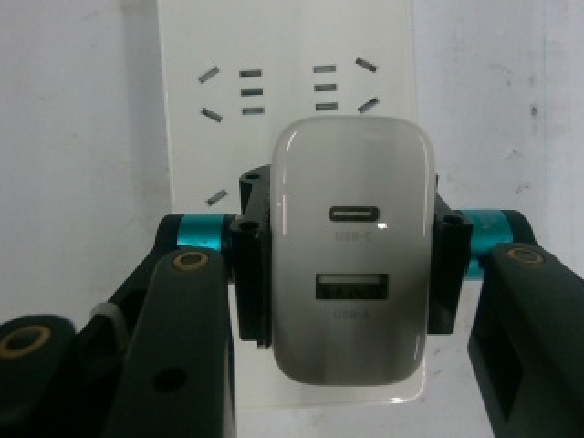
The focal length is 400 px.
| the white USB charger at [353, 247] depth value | 8 centimetres |
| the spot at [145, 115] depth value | 17 centimetres |
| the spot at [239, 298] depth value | 9 centimetres |
